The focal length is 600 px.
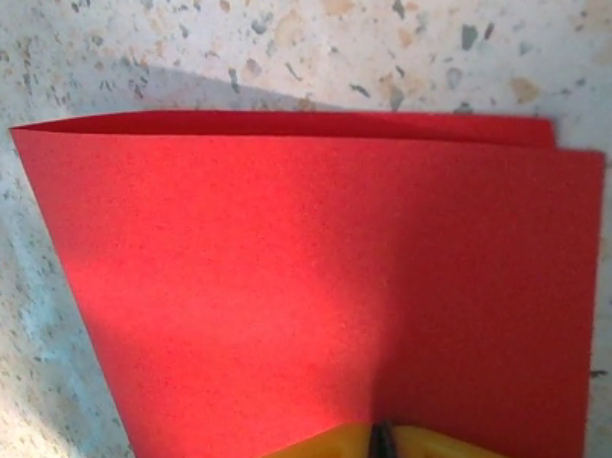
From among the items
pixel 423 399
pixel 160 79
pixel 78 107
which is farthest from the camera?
pixel 78 107

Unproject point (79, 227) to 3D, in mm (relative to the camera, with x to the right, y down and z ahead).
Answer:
(-41, 0, 114)

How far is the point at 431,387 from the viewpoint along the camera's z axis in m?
0.080

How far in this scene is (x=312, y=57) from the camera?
0.256 ft

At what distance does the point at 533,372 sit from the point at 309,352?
0.116 ft

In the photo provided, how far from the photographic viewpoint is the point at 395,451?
0.077 meters

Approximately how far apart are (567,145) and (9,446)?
0.250 meters

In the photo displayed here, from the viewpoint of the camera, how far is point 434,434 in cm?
8.1

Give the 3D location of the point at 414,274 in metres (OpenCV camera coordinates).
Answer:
(0.014, 0.006, 0.074)

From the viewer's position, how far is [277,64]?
83 millimetres

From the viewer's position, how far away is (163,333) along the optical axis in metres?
0.114

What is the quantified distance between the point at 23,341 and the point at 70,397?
0.026 metres

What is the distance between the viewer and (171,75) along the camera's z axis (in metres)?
0.099

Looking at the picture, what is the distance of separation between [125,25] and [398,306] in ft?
0.217

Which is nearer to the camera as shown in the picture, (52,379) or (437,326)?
(437,326)

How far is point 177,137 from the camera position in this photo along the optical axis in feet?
0.298

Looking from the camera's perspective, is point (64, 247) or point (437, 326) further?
point (64, 247)

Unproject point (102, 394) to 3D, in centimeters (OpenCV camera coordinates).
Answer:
(-5.3, 4.4, 16.3)

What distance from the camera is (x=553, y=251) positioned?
62 millimetres

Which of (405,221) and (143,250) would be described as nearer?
(405,221)

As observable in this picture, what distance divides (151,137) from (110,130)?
0.011m

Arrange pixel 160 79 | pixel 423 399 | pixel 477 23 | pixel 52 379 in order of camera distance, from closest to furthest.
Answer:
pixel 477 23, pixel 423 399, pixel 160 79, pixel 52 379
